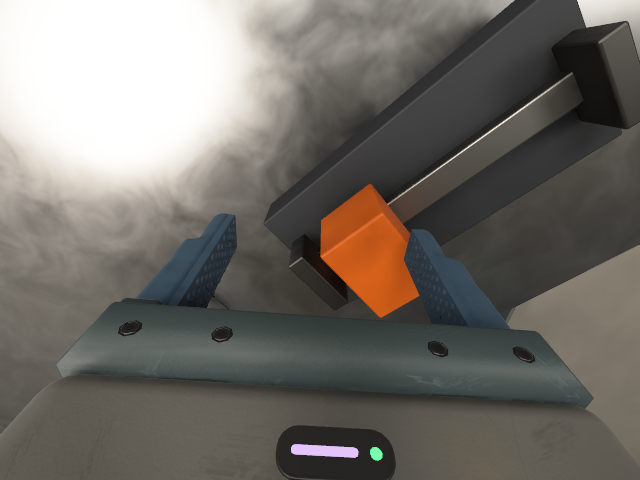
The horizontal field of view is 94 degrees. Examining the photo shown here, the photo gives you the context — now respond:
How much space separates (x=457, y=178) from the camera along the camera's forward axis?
0.23 metres

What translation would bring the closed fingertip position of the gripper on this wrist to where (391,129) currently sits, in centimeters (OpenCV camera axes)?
(5.2, -8.1, 5.9)

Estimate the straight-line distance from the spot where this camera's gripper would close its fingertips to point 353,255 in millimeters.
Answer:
38

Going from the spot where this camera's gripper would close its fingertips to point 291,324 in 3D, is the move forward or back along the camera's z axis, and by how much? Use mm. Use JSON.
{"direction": "back", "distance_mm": 90}

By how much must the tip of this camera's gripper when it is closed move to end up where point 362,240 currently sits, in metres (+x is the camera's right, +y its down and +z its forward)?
(0.025, 0.001, 0.025)

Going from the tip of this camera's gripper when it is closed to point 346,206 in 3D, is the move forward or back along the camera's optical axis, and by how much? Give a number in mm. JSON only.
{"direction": "forward", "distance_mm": 63}

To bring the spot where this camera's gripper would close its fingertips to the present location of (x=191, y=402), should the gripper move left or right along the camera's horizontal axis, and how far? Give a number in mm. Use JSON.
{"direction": "left", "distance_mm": 24}

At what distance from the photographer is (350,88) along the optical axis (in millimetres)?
268

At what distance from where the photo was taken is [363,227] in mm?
185

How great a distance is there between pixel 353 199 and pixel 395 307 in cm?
8.5

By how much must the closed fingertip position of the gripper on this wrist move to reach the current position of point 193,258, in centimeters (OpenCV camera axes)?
(-5.1, 0.8, -4.7)

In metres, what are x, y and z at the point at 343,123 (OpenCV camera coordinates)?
(0.022, -0.110, 0.282)

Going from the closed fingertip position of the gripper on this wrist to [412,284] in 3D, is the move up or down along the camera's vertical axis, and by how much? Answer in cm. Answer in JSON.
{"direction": "down", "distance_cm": 3.2}

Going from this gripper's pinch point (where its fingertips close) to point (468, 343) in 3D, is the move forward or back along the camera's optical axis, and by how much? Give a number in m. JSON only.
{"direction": "back", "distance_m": 0.091}

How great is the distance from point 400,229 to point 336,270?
5.1cm

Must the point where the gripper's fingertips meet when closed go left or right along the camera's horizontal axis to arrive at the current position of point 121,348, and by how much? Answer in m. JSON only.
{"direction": "left", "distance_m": 0.043}

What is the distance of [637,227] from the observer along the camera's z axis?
331mm

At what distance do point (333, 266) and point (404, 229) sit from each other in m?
0.07

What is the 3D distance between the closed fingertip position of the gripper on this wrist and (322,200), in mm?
92

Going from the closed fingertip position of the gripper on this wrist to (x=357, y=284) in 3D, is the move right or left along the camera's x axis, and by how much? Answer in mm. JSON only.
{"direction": "right", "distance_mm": 24}
